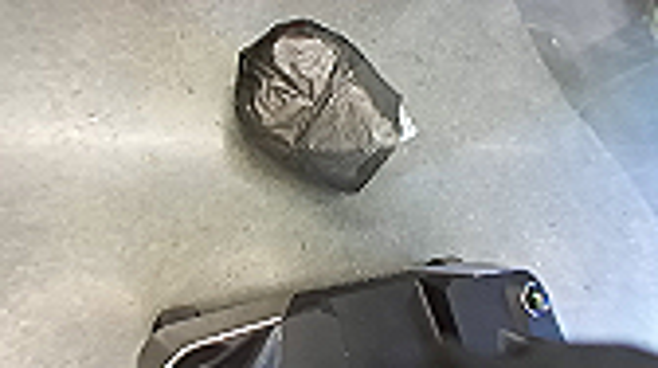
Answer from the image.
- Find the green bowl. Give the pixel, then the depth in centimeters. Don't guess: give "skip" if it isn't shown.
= skip
- which is deeper the spot at pixel x=389, y=29 or the bag
Don't guess: give "skip" if it isn't shown.
= spot at pixel x=389, y=29
- Of the two, the spot at pixel x=330, y=334 and the spot at pixel x=432, y=17, which is closest to the camera?
= spot at pixel x=330, y=334
- Is there a grey floor in this image? Reply YES or NO.
= YES
